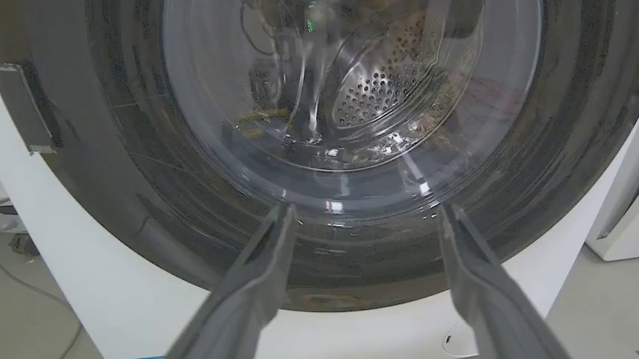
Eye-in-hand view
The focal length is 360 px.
How far does the washing machine door at column 568, row 122 lie from the point of view of this shot in centimetres? Roughly is fine. 30
How far does the camera sit from the spot at pixel column 388, row 304 in centimetres? Roughly is fine. 38
Estimate, in the real 3D scene, the distance from the spot at pixel column 388, row 304 to the washing machine door at column 568, row 122. Use centimetres. Roughly is fine. 26
Need to know how much deeper the spot at pixel column 230, row 173 is than the spot at pixel column 81, row 78. Use centimetres. Roughly is fine. 8
Compute the norm of the vector from the spot at pixel column 230, row 173 to the spot at pixel column 633, row 160. Use centimetres. Roughly is fine. 76
What's the depth to the spot at pixel column 250, row 175 in centimetres? Roughly is fine. 36
